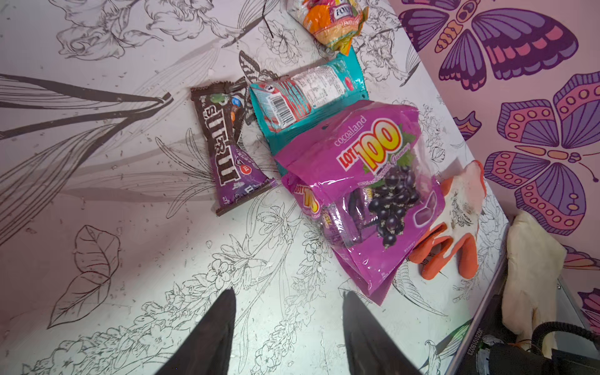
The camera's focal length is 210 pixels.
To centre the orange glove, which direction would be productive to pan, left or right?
Right.
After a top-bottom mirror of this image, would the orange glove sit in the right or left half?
Right.
